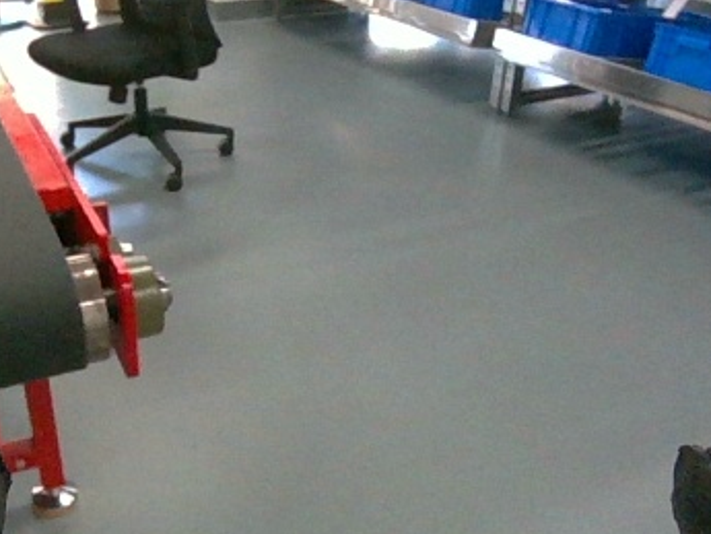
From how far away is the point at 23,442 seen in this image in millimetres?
1329

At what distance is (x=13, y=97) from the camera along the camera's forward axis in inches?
36.25

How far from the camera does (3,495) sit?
97 mm

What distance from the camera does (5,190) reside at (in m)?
0.696

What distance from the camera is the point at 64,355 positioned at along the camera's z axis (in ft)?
1.920

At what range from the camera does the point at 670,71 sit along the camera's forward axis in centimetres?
271.6

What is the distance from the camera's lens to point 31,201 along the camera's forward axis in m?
0.680

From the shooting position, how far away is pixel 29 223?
641 millimetres
